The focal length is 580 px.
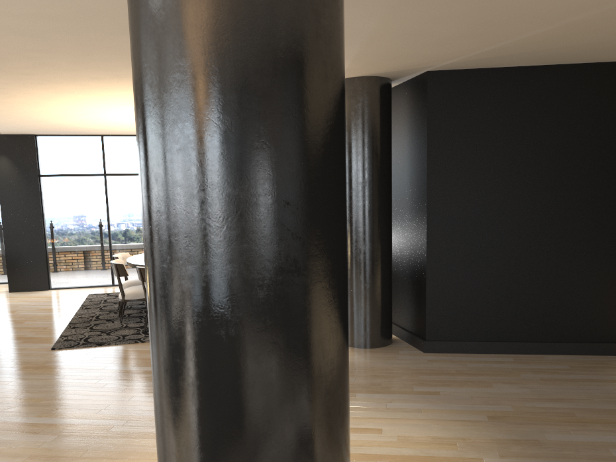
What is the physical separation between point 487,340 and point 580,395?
51.4 inches

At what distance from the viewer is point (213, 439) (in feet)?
6.87

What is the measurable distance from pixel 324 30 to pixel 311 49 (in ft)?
0.38

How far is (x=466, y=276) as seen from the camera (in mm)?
5715

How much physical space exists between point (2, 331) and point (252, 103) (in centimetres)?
654

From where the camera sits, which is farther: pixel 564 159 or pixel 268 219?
pixel 564 159

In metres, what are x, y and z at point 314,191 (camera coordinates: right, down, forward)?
(0.02, -0.15, 2.23)

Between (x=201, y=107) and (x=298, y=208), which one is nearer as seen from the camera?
(x=201, y=107)

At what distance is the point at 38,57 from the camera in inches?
189

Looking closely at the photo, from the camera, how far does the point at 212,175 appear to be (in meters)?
2.04

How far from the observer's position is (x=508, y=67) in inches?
218

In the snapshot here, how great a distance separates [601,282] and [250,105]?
184 inches

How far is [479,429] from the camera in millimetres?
3882

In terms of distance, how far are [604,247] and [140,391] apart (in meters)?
4.43

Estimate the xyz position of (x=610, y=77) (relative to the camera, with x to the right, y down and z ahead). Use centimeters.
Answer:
(274, -138, 542)

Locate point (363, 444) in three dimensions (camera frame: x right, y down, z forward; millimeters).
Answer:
(363, 1380, 3684)

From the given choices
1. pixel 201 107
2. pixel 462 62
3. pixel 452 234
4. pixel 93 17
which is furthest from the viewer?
pixel 452 234

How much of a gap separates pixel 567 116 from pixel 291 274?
4312 millimetres

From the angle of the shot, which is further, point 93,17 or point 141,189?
point 93,17

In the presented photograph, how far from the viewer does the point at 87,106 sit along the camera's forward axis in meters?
7.37

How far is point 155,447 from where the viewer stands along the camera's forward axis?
12.2 feet

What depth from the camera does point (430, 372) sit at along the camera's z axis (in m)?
5.16

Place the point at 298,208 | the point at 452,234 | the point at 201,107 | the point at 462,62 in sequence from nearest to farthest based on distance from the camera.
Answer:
the point at 201,107, the point at 298,208, the point at 462,62, the point at 452,234
